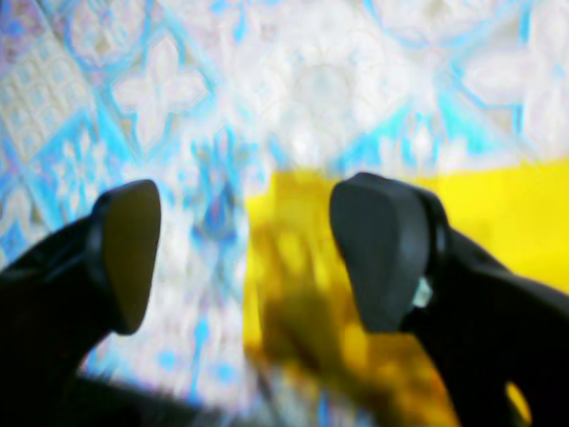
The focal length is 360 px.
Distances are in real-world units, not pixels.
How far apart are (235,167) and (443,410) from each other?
18.1 cm

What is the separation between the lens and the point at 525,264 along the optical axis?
0.604 feet

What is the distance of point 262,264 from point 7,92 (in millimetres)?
297

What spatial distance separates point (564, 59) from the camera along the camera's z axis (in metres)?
0.191

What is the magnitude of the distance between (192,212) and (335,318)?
116 mm

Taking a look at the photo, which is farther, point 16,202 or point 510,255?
point 16,202

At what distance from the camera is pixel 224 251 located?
0.767ft

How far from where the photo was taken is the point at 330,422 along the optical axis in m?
0.200

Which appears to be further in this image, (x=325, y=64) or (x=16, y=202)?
(x=16, y=202)

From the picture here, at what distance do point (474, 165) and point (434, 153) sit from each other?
0.020 metres

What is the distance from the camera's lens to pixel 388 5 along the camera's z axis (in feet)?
0.727

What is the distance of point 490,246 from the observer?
0.620 ft

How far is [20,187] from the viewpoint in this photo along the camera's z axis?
30.6cm

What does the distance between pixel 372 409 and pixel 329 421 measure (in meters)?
0.026

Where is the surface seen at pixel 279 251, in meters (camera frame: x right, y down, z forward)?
(-0.004, 0.023, 0.222)

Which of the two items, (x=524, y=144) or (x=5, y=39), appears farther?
(x=5, y=39)

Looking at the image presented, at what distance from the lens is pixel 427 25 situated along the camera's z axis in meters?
0.214

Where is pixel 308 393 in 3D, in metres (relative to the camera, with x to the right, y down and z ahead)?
(0.014, 0.103, 0.206)

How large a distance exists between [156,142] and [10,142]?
16.4 cm

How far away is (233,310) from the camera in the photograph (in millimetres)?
227

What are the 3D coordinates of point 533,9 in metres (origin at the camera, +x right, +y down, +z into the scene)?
(0.130, -0.107, 0.199)
